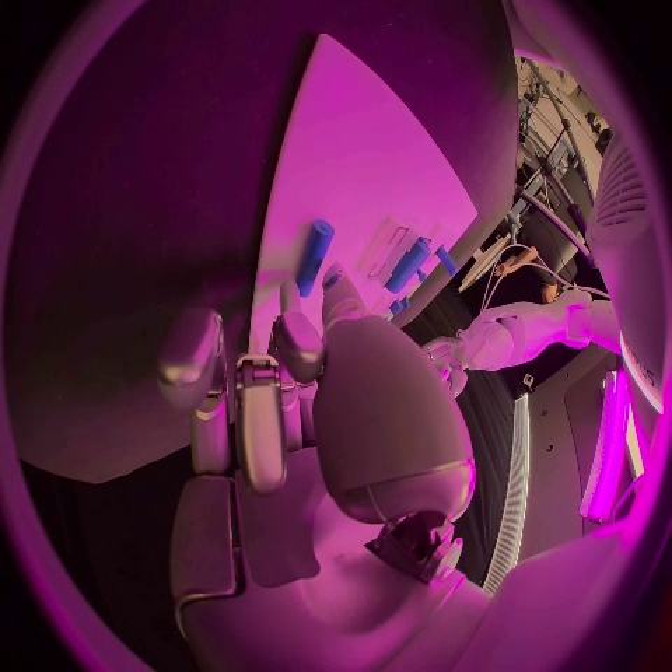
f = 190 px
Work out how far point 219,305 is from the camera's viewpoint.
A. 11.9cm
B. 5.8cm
A
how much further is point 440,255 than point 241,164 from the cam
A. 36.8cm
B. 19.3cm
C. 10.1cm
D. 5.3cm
B
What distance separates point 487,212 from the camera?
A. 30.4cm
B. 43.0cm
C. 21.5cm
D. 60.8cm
A
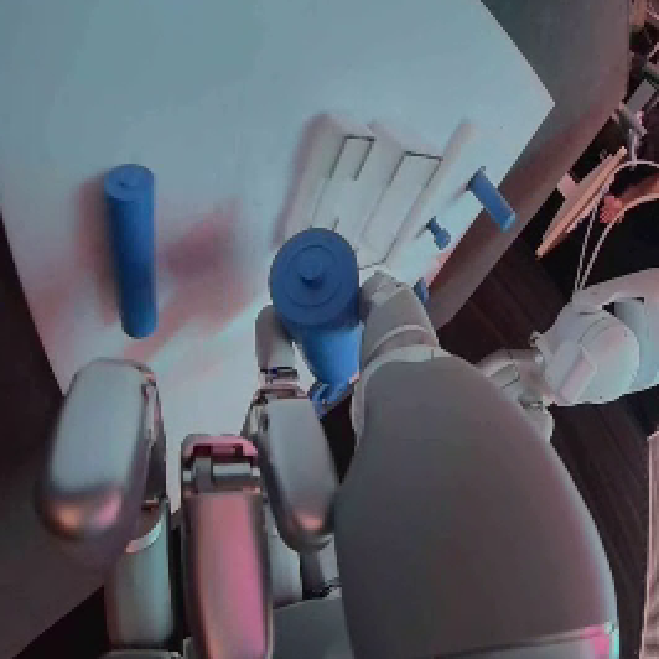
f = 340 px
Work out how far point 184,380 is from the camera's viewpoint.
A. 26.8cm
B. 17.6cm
B
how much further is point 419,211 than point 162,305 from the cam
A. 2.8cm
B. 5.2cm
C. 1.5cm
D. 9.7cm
D
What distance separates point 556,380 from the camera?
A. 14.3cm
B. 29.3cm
B
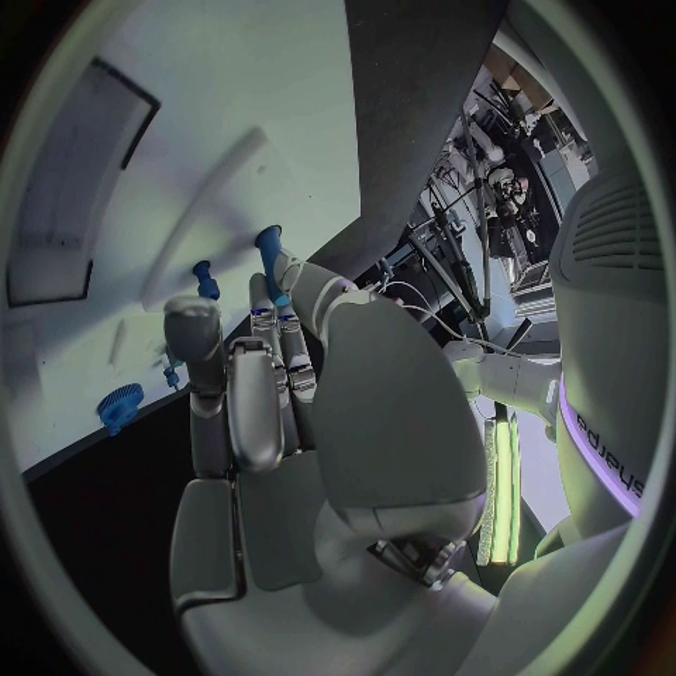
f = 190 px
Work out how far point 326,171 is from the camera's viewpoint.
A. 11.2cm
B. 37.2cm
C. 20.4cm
A
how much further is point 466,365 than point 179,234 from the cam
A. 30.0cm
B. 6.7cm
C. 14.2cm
A
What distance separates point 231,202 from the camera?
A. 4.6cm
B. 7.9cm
B
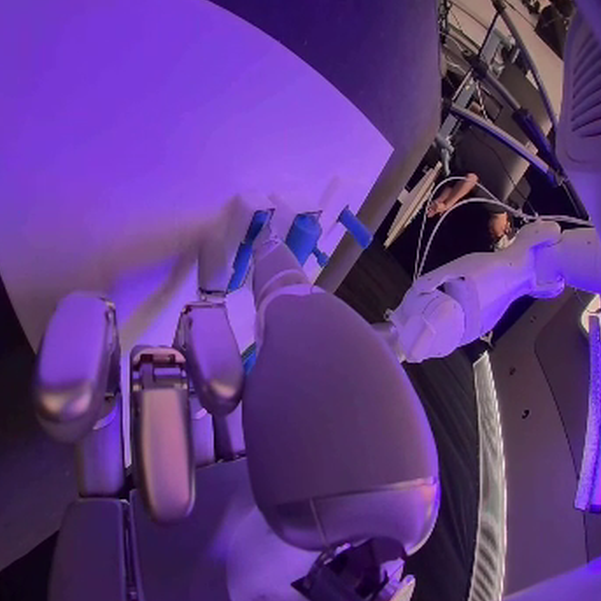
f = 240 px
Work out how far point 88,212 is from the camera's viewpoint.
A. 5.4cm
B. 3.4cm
A
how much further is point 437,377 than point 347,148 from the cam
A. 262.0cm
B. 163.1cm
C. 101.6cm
B
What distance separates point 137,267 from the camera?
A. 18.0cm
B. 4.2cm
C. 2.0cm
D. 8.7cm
D
